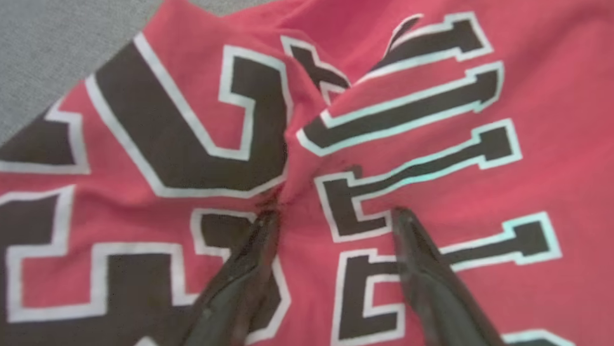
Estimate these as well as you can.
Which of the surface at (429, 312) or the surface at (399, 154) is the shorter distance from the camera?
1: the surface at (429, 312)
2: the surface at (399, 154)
1
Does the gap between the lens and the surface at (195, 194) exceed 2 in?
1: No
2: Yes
2
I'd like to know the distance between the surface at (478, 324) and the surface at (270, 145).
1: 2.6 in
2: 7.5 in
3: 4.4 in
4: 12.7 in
1
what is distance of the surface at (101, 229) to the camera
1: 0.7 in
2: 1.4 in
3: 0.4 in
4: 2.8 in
4
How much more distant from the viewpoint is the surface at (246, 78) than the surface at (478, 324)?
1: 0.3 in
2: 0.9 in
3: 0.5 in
2
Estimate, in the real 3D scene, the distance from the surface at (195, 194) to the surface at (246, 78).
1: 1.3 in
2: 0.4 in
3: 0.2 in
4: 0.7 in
1
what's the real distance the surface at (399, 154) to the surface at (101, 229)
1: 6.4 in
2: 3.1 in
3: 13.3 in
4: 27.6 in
2
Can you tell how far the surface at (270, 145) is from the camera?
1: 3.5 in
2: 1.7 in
1
